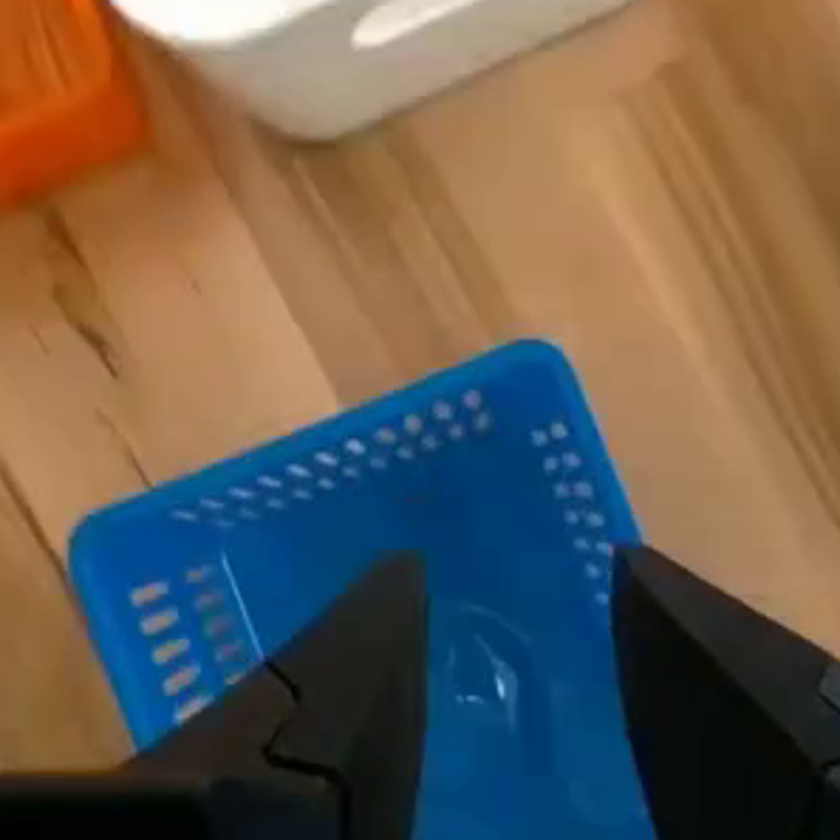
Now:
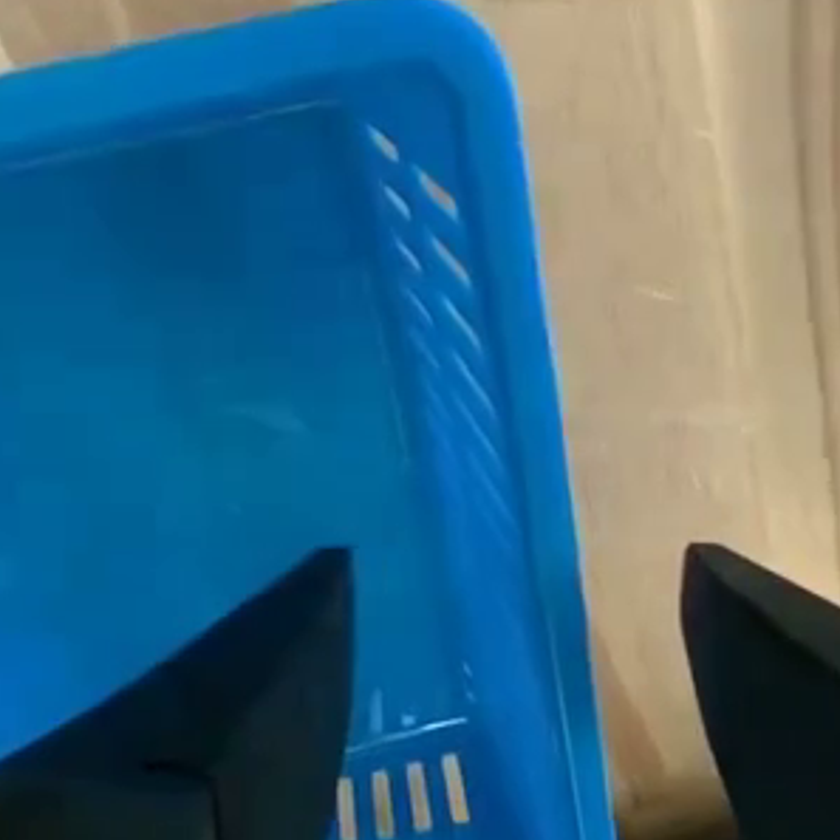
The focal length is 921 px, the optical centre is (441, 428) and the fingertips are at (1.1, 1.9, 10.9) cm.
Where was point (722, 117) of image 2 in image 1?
[720, 396]
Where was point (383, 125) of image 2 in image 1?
[530, 420]
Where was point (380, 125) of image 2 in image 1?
[530, 423]
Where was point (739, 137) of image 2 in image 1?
[734, 405]
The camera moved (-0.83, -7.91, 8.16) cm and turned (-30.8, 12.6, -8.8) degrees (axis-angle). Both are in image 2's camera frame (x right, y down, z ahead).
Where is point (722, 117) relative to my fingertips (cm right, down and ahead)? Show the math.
Same point in image 1: (720, 396)
Lens distortion: small
With the camera's turn undone = (720, 396) rotated by (30.8, -12.6, 8.8) degrees = (577, -113)
Shift in y = -113 - 117 = -230 px
Pixels from centre = -113 - 428 = -541 px
Depth = (focal length * move down - pixels from centre * move ahead) / shift = (921 * (-7.91) - (-541) * 8.16) / (-230) = (-7285.11 - (-4414.56)) / (-230) = -2870.55 / (-230) = 12.5 cm
Right of the camera = (x - centre x) * depth / focal length = (722 - 441) * 12.5 / 921 = 3.8 cm
Down from the camera = (y - centre y) * depth / focal length = (117 - 428) * 12.5 / 921 = -4.2 cm
From the fingertips = (right, down, depth) - fingertips = (3.8, -4.2, 12.5) - (1.1, 1.9, 10.9) = (2.7, -6.1, 1.6) cm
Between the fingers? no
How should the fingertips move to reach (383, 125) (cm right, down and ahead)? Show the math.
Same point in image 1: (530, 420)
Lens distortion: small
With the camera's turn undone = (530, 420) rotated by (30.8, -12.6, 8.8) degrees = (364, -133)
Shift in y = -133 - 125 = -258 px
Pixels from centre = -133 - 428 = -561 px
Depth = (focal length * move down - pixels from centre * move ahead) / shift = (921 * (-7.91) - (-561) * 8.16) / (-258) = (-7285.11 - (-4577.76)) / (-258) = -2707.35 / (-258) = 10.5 cm
Right of the camera = (x - centre x) * depth / focal length = (383 - 441) * 10.5 / 921 = -0.7 cm
Down from the camera = (y - centre y) * depth / focal length = (125 - 428) * 10.5 / 921 = -3.5 cm
From the fingertips = (right, down, depth) - fingertips = (-0.7, -3.5, 10.5) - (1.1, 1.9, 10.9) = (-1.8, -5.4, -0.4) cm
Between the fingers? no
